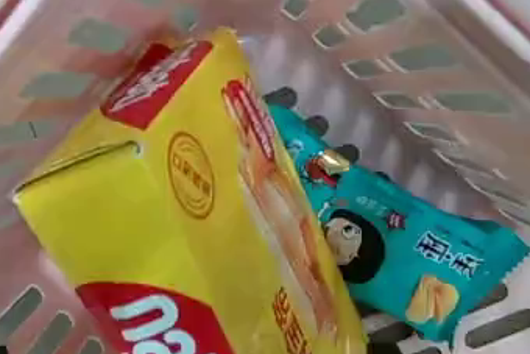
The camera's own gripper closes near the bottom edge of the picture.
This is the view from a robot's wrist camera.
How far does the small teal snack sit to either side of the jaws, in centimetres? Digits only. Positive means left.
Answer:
-8.2
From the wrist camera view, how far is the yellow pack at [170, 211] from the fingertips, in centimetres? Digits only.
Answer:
4.3
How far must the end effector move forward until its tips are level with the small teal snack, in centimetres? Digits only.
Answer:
7.4
